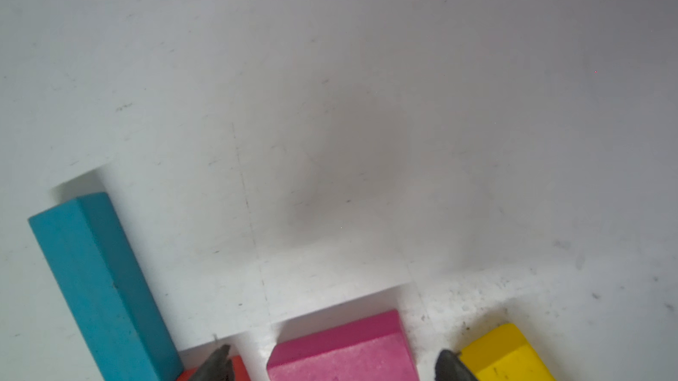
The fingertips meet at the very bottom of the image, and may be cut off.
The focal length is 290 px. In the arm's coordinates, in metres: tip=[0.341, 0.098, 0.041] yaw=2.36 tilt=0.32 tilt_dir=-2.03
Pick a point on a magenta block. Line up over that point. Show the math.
Magenta block: pixel (343, 369)
Spot straight below the gripper: (332, 312)
Offset right in the image ≈ 0.006 m
Offset up in the image ≈ -0.016 m
Image right, in the arm's axes = (cos(yaw), sin(yaw)) = (cos(2.36), sin(2.36)) = (-0.710, 0.704)
Image up, in the arm's axes = (-sin(yaw), cos(yaw)) = (-0.704, -0.710)
Move = offset right × image right + offset up × image up = 0.006 × (-0.710, 0.704) + (-0.016) × (-0.704, -0.710) = (0.007, 0.016) m
Goal = tip + move = (0.341, 0.098) + (0.007, 0.016) = (0.348, 0.114) m
Distance to move = √(0.007² + 0.016²) = 0.017 m
Already lined up (within 0.02 m)? 0.017 < 0.02, so yes
